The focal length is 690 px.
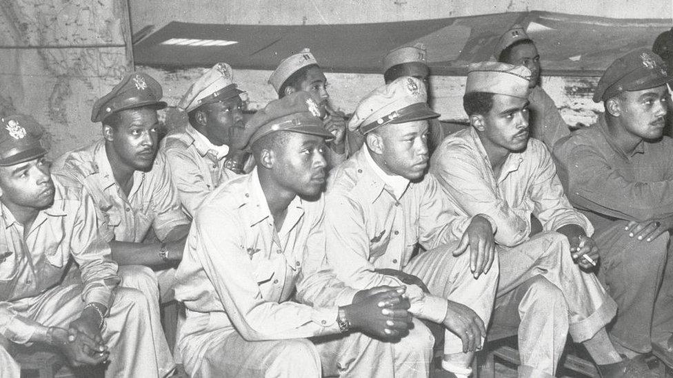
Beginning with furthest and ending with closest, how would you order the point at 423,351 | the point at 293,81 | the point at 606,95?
1. the point at 293,81
2. the point at 606,95
3. the point at 423,351

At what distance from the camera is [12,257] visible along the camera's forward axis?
10.0 ft

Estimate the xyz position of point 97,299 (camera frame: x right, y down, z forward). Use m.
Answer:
(-1.01, 0.47, 2.91)

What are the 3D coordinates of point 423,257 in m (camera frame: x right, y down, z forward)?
(0.42, 0.33, 3.31)

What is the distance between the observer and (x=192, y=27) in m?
7.27

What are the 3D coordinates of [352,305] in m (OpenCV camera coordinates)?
(0.06, 0.44, 2.58)

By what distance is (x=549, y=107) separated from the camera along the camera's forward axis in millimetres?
4773

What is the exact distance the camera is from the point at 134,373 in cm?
300

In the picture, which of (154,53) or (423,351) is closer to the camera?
(423,351)

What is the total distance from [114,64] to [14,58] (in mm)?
888

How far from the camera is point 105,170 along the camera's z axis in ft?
12.1

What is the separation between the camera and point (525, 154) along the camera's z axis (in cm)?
368

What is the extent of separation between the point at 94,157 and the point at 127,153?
232 mm

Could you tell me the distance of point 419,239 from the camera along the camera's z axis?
3494 millimetres

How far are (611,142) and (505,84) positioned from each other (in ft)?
2.70

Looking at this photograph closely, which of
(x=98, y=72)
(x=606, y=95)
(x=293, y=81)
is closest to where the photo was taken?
(x=606, y=95)

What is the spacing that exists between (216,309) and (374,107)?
1154 mm

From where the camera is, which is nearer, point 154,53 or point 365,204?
point 365,204

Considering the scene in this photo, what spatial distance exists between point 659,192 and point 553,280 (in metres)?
0.84

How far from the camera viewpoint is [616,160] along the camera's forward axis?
3869 mm

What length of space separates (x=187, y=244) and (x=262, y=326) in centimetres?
51

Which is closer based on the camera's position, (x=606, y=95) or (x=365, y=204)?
(x=365, y=204)

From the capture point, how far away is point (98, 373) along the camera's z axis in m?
3.03
